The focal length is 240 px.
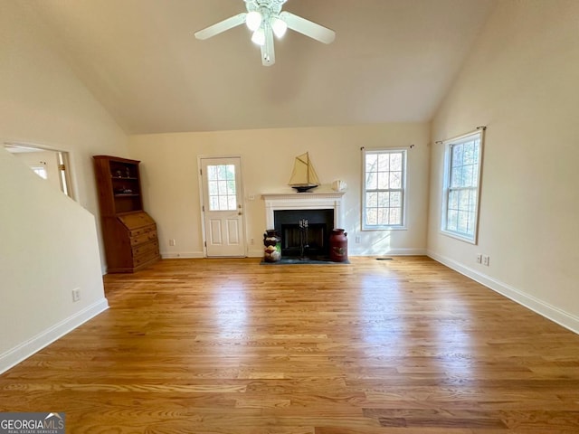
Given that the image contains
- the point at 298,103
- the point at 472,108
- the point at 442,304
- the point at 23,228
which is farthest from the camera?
the point at 298,103

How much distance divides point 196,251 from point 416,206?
4.40m

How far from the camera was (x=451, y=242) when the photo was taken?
12.7 feet

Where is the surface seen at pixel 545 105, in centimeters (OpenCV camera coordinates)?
(250, -109, 234)

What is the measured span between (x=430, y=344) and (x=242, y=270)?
283cm

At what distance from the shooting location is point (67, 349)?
2070 mm

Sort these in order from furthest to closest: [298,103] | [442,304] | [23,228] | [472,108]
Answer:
[298,103] → [472,108] → [442,304] → [23,228]

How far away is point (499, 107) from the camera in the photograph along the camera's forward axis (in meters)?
2.88

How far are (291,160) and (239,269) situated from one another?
7.31ft

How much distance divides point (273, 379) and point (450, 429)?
105 centimetres

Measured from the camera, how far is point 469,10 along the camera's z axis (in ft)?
9.31

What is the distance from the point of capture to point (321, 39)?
2.16 metres

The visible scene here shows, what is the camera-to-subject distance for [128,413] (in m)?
1.44

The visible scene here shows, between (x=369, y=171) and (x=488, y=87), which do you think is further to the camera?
(x=369, y=171)

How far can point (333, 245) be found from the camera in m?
4.32

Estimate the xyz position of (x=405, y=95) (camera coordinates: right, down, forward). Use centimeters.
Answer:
(187, -196, 387)

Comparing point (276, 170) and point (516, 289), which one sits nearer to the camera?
point (516, 289)

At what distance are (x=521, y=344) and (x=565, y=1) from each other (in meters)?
2.99

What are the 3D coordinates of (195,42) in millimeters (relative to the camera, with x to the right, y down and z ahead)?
(-1241, -2308, 3184)

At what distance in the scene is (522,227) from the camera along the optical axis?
8.66ft

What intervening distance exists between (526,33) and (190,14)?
3.71 meters

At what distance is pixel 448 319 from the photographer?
7.77ft

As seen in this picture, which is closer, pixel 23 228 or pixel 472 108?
pixel 23 228
